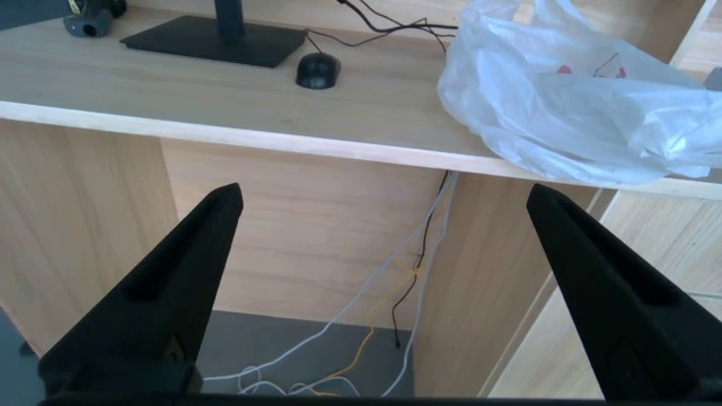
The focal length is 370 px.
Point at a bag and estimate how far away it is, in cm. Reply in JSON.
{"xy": [575, 90], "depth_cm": 26.2}
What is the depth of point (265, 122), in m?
0.306
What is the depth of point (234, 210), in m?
0.121
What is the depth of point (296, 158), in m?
0.909
